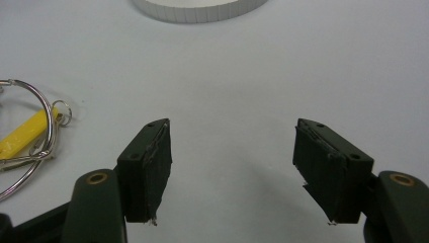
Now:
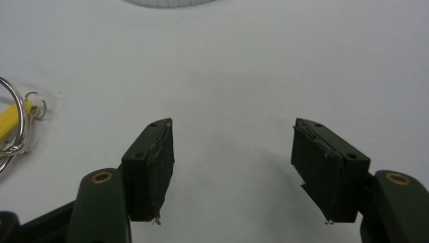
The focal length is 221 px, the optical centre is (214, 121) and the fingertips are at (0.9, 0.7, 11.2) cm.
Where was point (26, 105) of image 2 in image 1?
[53, 113]
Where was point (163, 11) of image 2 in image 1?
[181, 27]
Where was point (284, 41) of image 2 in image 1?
[292, 53]
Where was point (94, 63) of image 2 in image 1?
[115, 74]
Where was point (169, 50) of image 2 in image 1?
[185, 63]
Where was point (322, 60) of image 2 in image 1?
[328, 72]
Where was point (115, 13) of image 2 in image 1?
[135, 27]
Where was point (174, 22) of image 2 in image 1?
[191, 37]
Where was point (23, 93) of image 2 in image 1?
[51, 101]
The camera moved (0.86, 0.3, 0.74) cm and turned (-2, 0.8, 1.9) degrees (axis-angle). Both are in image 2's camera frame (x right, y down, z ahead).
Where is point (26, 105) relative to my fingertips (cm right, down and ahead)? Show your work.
Same point in image 1: (53, 113)
Lens distortion: small
Corrected for the turn = (53, 113) rotated by (2, -0.8, -1.9) degrees = (48, 111)
Shift in x = 48 - 26 = 22 px
Pixels from centre = 48 - 214 = -166 px
Depth = (focal length · move right - pixels from centre · move ahead) / shift = (221 · 0.86 - (-166) · 0.74) / 22 = (190.06 - (-122.84)) / 22 = 312.9 / 22 = 14.2 cm
Right of the camera = (x - centre x) · depth / focal length = (26 - 214) · 14.2 / 221 = -12.1 cm
Down from the camera = (y - centre y) · depth / focal length = (105 - 121) · 14.2 / 221 = -1.0 cm
From the fingertips = (right, down, depth) - fingertips = (-12.1, -1.0, 14.2) - (0.9, 0.7, 11.2) = (-13.0, -1.7, 3.0) cm
Would the fingertips close on that exact spot? no
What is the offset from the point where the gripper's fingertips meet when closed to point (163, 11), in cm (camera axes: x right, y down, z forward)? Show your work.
Same point in image 1: (181, 27)
Lens distortion: small
Corrected for the turn = (181, 27) rotated by (2, -0.8, -1.9) degrees = (174, 19)
Shift in x = 174 - 163 = 11 px
Pixels from centre = 174 - 214 = -40 px
Depth = (focal length · move right - pixels from centre · move ahead) / shift = (221 · 0.86 - (-40) · 0.74) / 11 = (190.06 - (-29.6)) / 11 = 219.66 / 11 = 20.0 cm
Right of the camera = (x - centre x) · depth / focal length = (163 - 214) · 20.0 / 221 = -4.6 cm
Down from the camera = (y - centre y) · depth / focal length = (11 - 121) · 20.0 / 221 = -10.0 cm
From the fingertips = (right, down, depth) - fingertips = (-4.6, -10.0, 20.0) - (0.9, 0.7, 11.2) = (-5.5, -10.7, 8.8) cm
Would the fingertips close on that exact spot? no
